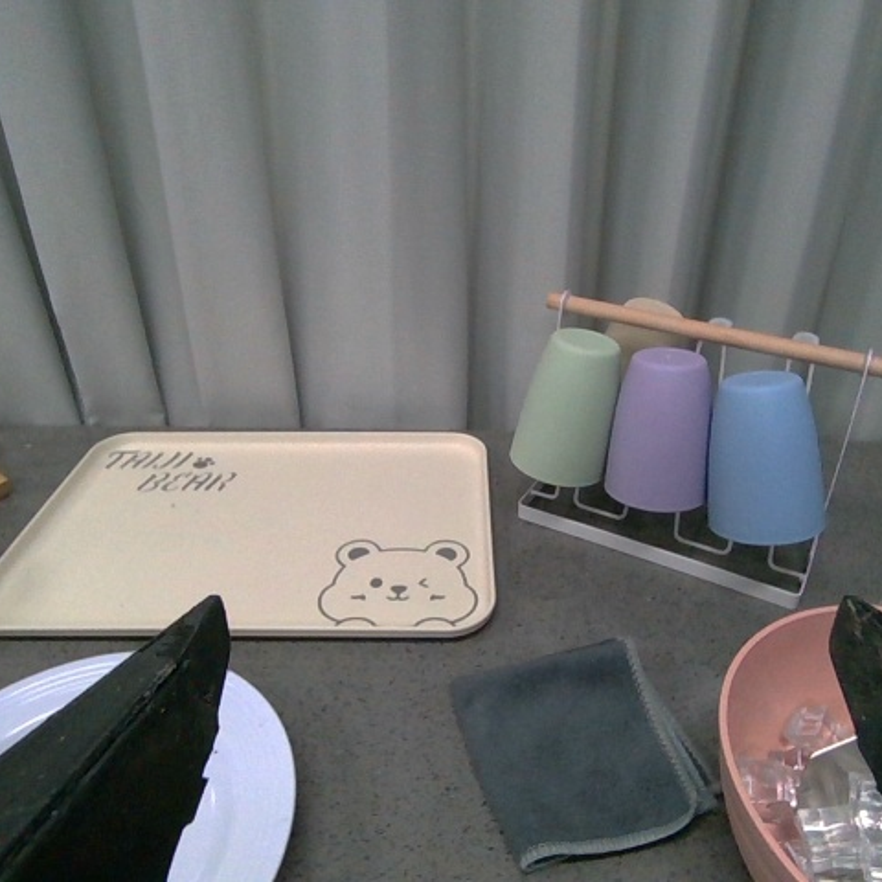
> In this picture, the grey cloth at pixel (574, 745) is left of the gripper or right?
right
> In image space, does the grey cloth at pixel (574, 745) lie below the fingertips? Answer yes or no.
yes
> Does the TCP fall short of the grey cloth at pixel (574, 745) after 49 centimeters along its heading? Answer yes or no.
no
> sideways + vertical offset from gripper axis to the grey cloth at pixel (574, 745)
6.0 centimeters to the right, 29.0 centimeters down
